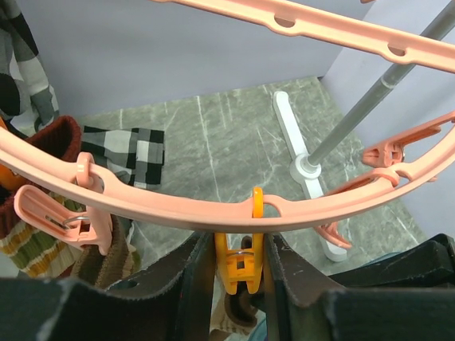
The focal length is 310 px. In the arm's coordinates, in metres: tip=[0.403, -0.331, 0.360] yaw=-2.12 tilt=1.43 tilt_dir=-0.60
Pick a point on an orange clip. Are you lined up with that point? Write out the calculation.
Orange clip: pixel (240, 265)
Going straight down, the gripper lands at: (241, 229)
Gap right in the picture ~ 0.000 m
Gap up in the picture ~ -0.017 m
Picture right, in the arm's axes = (cos(yaw), sin(yaw)) = (cos(-2.12), sin(-2.12)) = (-0.522, -0.853)
Picture up, in the arm's axes = (-sin(yaw), cos(yaw)) = (0.853, -0.522)
Move = gap right * picture right + gap up * picture up = 0.000 * (-0.522, -0.853) + (-0.017) * (0.853, -0.522) = (-0.015, 0.009) m
Goal = tip + move = (0.403, -0.331) + (-0.015, 0.009) = (0.388, -0.322) m
Length of the move = sqrt((-0.015)**2 + 0.009**2) = 0.017 m
Lined up (within 0.02 m)? 0.017 < 0.02, so yes
